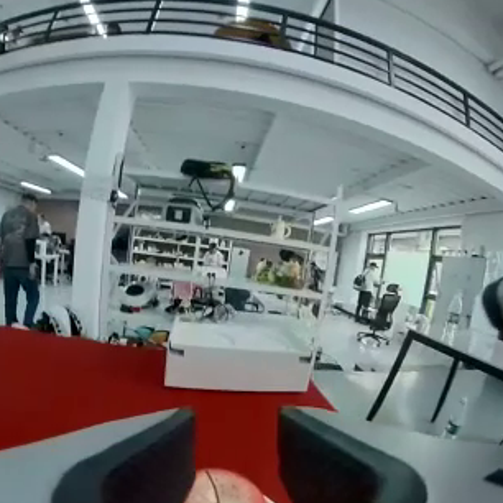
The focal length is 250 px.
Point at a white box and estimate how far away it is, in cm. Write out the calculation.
Location: (239, 359)
Endpoints: (167, 348), (313, 355)
Apparent size = √((313 − 167)² + (355 − 348)²) = 146 px
Physical size ≈ 24.4 cm
Depth = focal length × physical size / apparent size = 250 × 24.4 / 146 = 41.8 cm
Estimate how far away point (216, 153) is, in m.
3.746
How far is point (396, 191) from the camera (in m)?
3.825
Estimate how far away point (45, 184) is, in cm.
478.0
